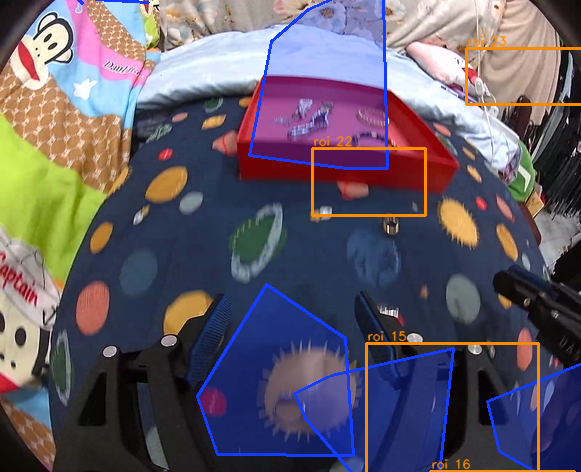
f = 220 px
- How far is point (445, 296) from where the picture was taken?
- 16 cm
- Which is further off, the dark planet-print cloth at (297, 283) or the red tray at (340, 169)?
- the red tray
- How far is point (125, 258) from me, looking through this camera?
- 16 cm
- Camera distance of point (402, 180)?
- 22 cm
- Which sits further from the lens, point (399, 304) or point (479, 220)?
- point (479, 220)
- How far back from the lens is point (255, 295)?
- 16 cm
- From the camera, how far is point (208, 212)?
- 20 cm
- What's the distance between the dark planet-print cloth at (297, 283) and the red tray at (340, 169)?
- 12 cm
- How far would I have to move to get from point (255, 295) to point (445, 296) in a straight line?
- 16 cm
